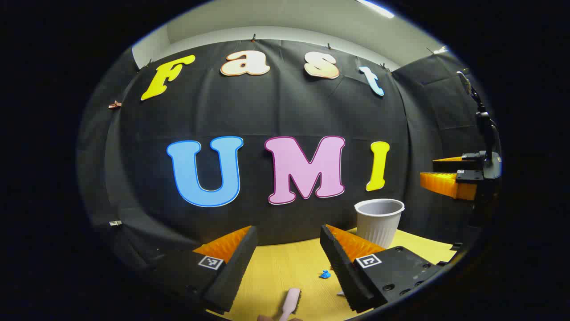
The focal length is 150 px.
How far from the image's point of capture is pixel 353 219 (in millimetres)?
638

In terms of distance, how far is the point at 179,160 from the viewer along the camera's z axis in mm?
428

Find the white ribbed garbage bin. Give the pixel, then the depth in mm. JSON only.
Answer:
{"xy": [379, 220], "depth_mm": 387}

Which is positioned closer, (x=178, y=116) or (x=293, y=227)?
(x=178, y=116)

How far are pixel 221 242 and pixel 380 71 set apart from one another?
132.3 cm

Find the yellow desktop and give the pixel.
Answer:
[276, 272]

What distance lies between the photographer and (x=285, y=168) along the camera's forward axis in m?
0.532

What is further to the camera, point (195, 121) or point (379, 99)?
point (379, 99)

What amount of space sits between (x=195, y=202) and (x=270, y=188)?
31.1 cm

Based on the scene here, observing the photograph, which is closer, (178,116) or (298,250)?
(178,116)

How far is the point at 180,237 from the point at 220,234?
246 mm

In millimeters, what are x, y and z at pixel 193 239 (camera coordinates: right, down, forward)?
(-440, 420, 484)

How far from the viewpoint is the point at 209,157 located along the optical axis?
1.514ft

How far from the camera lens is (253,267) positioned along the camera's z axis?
450 mm

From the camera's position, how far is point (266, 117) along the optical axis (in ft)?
1.647

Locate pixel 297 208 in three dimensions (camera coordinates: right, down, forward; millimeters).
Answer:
(56, 221, 569)

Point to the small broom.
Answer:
[290,303]

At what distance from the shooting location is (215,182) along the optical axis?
47.0 cm

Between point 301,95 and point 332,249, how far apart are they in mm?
595

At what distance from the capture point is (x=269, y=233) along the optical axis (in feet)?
1.841
